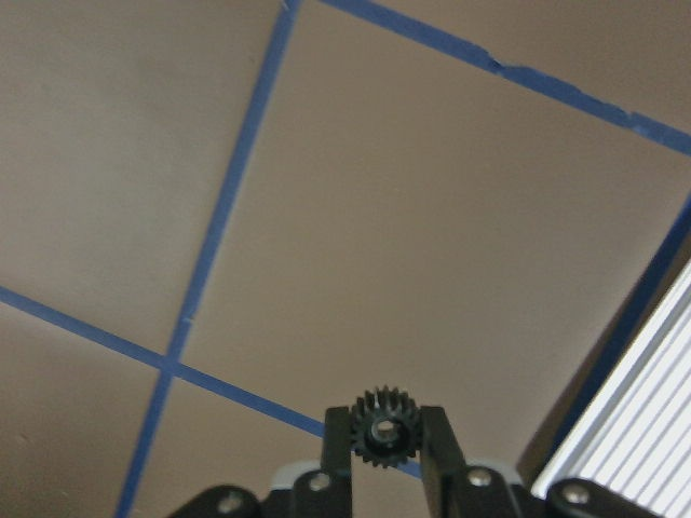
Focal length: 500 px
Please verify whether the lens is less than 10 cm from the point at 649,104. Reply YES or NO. NO
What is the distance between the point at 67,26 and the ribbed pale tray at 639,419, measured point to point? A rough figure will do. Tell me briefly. About 40 cm, straight-line.
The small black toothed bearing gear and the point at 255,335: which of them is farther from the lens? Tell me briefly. The point at 255,335, I'd say.
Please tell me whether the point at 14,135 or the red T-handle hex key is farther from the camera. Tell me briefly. The camera can't see the red T-handle hex key from here.
